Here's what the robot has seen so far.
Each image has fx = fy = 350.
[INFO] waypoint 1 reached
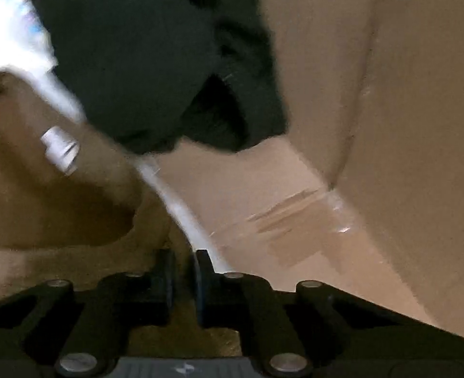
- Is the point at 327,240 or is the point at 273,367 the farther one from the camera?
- The farther one is the point at 327,240.
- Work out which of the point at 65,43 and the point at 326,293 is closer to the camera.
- The point at 326,293 is nearer the lens.
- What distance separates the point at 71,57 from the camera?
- It's roughly 9.9 inches from the lens.
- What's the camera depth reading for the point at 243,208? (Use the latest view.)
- Close to 9.1 inches.
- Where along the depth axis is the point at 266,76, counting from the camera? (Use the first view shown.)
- 10.4 inches.
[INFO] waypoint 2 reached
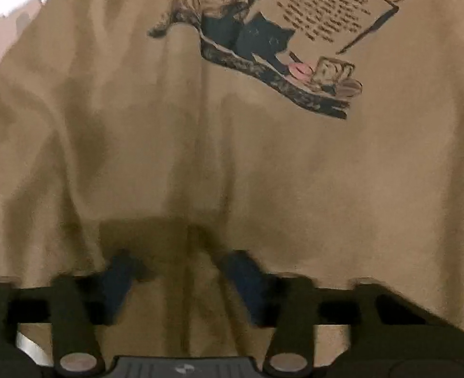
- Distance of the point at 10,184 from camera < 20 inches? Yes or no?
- Yes.
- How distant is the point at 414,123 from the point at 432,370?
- I get 7.3 inches.
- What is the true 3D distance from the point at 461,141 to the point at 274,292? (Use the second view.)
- It's about 7.0 inches.
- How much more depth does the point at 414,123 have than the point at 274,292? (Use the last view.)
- Depth difference is 4.2 inches.
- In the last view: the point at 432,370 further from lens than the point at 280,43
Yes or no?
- No.
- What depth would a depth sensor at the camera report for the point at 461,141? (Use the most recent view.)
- 7.7 inches or so.
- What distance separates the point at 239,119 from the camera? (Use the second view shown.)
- Looks like 8.9 inches.
